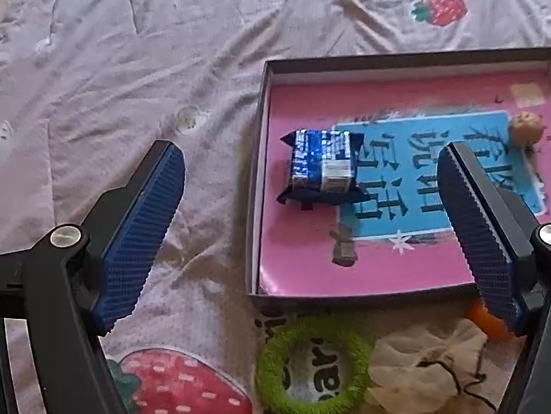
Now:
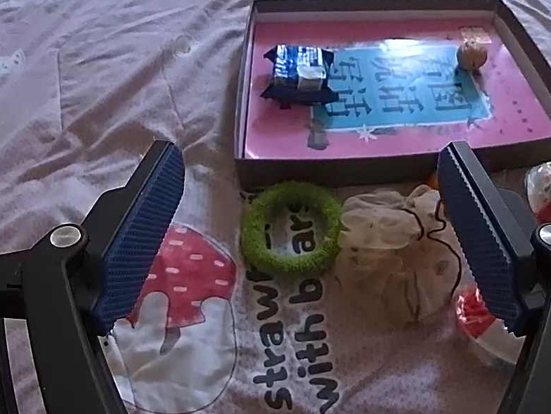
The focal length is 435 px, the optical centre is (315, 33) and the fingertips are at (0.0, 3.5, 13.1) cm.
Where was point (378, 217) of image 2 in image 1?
[411, 375]
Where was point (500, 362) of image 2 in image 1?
out of view
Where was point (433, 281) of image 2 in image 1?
out of view
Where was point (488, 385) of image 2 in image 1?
out of view
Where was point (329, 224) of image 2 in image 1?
[355, 369]
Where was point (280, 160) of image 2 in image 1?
[301, 281]
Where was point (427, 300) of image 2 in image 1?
out of view
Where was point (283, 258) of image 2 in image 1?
[303, 405]
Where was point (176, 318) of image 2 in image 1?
out of view
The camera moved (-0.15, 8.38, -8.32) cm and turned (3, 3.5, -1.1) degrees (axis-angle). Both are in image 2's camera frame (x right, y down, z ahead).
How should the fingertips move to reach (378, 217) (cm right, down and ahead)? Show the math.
In image 1: (411, 375)
Lens distortion: too large to triangulate
Depth by eye ≈ 25.3 cm
Right of the camera ≈ 4.0 cm
Down from the camera ≈ 11.5 cm
From the fingertips = (right, down, depth) - fingertips = (4.0, 11.5, 25.3) - (0.0, 3.5, 13.1) = (4.0, 8.0, 12.2) cm
If I closed now, would that point be between the fingertips? no
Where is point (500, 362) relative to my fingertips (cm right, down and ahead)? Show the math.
In image 1: out of view, so can't triangulate
Depth by eye ≈ 18.4 cm
Right of the camera ≈ 10.9 cm
Down from the camera ≈ 19.3 cm
From the fingertips = (right, down, depth) - fingertips = (10.9, 19.3, 18.4) - (0.0, 3.5, 13.1) = (10.9, 15.8, 5.3) cm
If I closed now, would that point be between the fingertips? no
